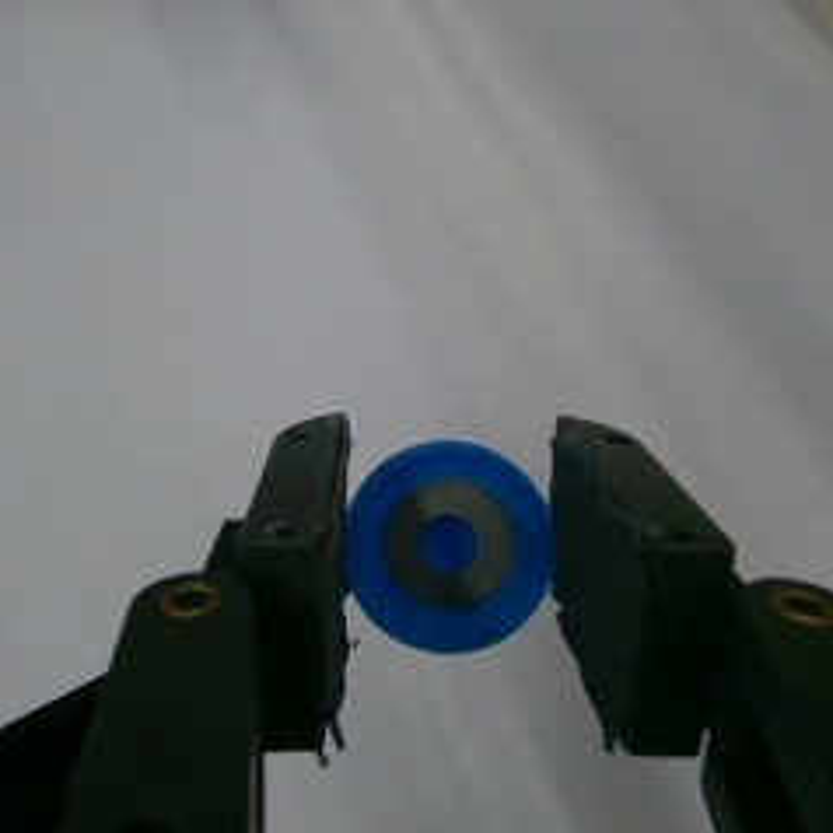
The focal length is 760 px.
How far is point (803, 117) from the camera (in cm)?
21.7
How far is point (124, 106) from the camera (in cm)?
24.5
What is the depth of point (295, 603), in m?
0.072
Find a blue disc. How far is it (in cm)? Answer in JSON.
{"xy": [449, 516], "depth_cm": 8.8}
